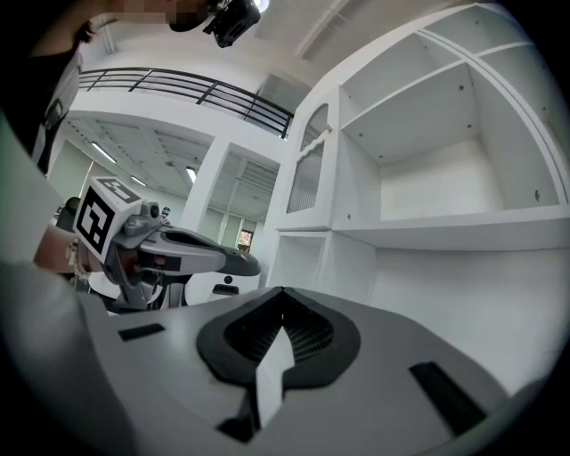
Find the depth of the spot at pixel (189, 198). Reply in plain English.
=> The camera's distance to the spot at pixel (189, 198) comes out to 1.35 meters.
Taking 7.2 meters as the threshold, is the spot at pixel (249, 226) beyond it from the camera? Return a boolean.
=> false
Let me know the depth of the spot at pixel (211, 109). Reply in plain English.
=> The range from the camera to the spot at pixel (211, 109) is 1.48 meters.
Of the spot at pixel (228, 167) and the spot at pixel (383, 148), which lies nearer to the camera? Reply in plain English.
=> Out of the spot at pixel (228, 167) and the spot at pixel (383, 148), closest to the camera is the spot at pixel (383, 148).
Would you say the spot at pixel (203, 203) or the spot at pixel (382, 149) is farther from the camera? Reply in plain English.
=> Between the spot at pixel (203, 203) and the spot at pixel (382, 149), the one lying at greater depth is the spot at pixel (203, 203).
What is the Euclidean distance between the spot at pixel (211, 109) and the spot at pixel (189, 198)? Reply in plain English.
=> The spot at pixel (211, 109) and the spot at pixel (189, 198) are 1.40 meters apart.
